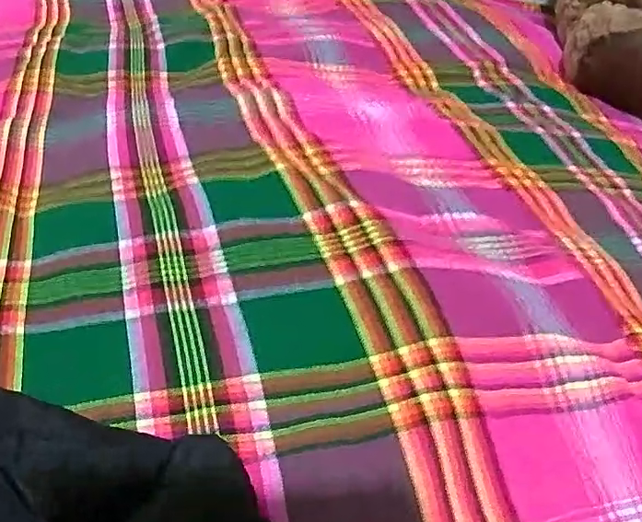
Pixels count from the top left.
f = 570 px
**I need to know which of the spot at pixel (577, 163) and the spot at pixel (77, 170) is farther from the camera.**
the spot at pixel (577, 163)

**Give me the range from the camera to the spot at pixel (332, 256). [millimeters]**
~217 millimeters

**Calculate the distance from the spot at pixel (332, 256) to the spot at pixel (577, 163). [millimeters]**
~211 millimeters

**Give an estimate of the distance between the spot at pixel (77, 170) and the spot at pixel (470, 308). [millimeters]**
~186 millimeters

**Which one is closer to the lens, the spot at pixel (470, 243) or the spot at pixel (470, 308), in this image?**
the spot at pixel (470, 308)

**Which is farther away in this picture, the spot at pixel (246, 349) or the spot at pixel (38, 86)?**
the spot at pixel (38, 86)

